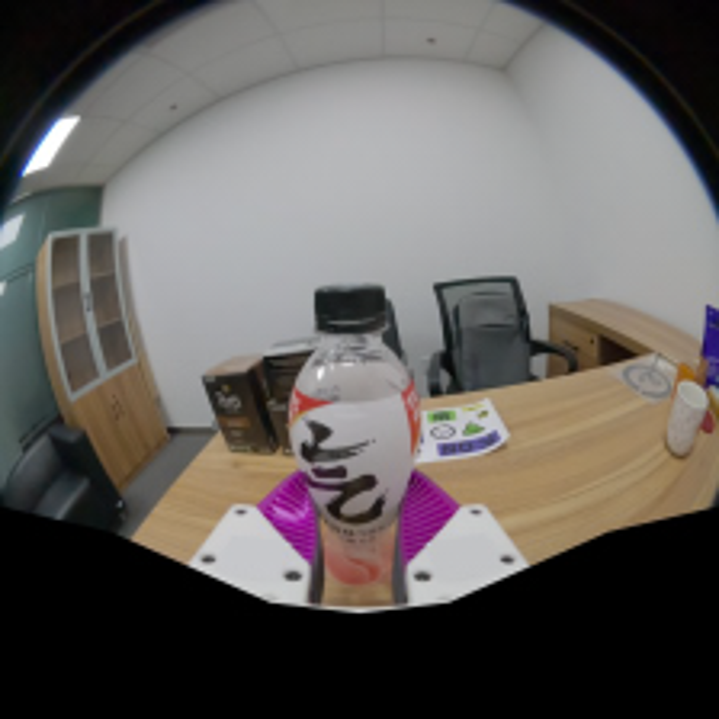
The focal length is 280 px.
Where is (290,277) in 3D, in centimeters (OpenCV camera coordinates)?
(-40.2, -46.7, 154.4)

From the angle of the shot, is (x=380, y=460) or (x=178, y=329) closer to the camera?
(x=380, y=460)

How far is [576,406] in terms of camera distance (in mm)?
376

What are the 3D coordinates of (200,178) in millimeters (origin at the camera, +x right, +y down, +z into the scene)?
(-1084, -1226, 1365)

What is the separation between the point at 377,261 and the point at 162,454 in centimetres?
206.9

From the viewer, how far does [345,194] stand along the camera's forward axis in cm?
137.6

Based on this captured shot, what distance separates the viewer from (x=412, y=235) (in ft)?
4.654

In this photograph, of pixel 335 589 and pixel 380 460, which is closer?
pixel 380 460

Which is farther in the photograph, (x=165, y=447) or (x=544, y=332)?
(x=165, y=447)

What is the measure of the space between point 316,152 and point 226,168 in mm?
613

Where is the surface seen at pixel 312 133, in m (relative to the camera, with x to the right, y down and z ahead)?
(-0.283, -1.353, 1.254)

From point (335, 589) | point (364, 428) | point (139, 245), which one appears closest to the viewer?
point (364, 428)

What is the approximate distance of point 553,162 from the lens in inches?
43.09

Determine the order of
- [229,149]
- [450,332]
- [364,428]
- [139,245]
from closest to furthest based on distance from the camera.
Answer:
[364,428]
[450,332]
[229,149]
[139,245]

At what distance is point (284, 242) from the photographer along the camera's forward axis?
148.4 cm

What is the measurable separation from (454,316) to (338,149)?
3.835 feet

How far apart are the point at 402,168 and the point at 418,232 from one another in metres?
0.401

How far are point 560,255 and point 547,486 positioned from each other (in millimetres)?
1701

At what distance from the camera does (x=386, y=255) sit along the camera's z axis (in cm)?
146.6

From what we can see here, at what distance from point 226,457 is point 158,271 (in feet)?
6.158

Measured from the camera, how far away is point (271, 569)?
62mm

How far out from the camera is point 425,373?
1634 millimetres

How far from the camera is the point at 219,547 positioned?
6.8 cm
